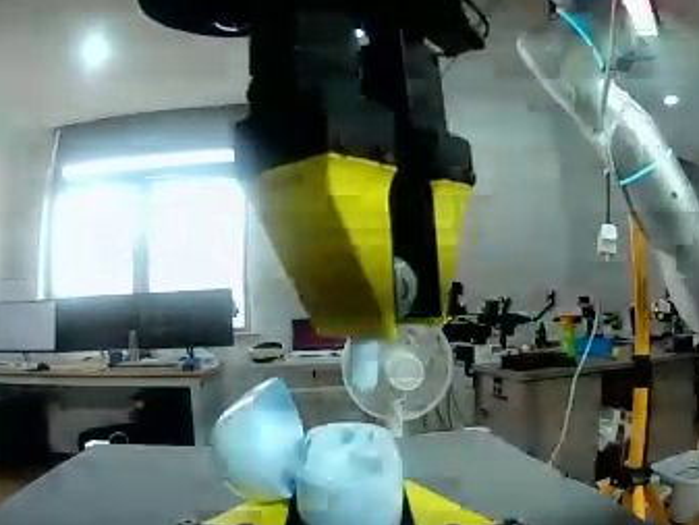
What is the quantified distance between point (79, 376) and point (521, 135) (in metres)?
3.206

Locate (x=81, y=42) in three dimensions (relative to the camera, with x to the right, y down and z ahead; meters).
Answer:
(-1.508, -1.326, 1.939)

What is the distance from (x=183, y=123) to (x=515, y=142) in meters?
2.336

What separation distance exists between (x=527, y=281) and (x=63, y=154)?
346.7 cm

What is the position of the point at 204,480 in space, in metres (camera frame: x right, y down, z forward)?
(-0.186, 0.271, 0.481)

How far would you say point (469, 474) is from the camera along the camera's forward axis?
0.480m

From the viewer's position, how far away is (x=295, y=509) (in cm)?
8.9

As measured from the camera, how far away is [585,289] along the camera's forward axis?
2.817 meters

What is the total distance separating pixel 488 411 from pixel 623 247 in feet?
6.746

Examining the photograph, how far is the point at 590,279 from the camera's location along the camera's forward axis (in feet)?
9.305

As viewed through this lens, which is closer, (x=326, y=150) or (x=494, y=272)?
(x=326, y=150)

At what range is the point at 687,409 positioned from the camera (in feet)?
5.076

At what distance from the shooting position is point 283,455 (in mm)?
96

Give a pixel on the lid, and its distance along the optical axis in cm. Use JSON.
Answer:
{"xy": [262, 434], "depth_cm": 9.6}

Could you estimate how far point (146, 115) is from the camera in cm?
278.7

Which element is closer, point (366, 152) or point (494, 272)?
point (366, 152)

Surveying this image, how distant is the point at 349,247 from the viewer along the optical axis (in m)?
0.077

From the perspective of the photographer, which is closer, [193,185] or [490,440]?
[490,440]
